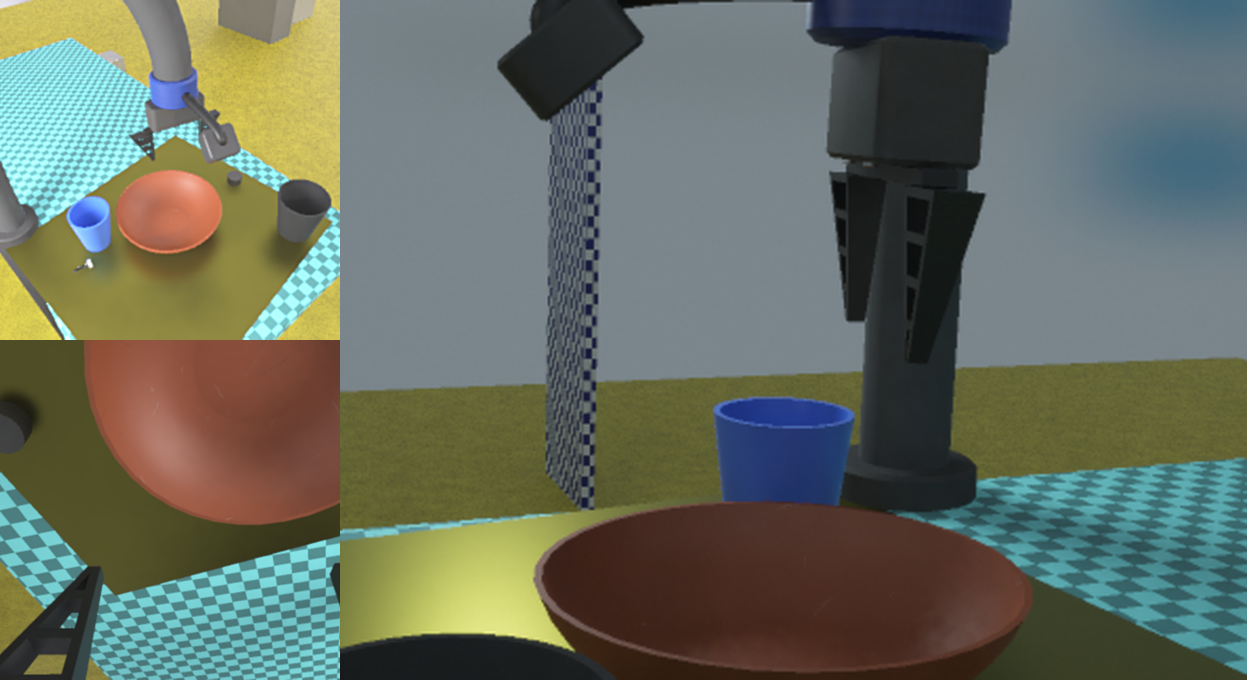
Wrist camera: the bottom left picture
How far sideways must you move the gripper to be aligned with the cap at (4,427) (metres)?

left by 0.127 metres

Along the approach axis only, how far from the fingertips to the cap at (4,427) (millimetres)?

124 millimetres

